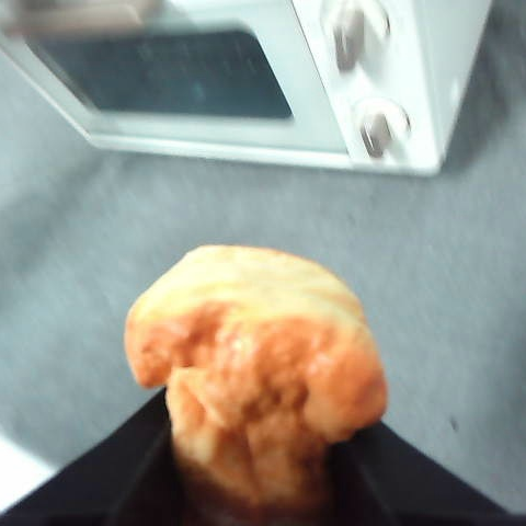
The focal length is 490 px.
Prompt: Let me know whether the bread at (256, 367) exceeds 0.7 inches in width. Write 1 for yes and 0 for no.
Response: 1

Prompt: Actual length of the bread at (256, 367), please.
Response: 2.1 inches

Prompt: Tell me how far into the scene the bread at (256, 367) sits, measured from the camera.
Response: 3.0 inches

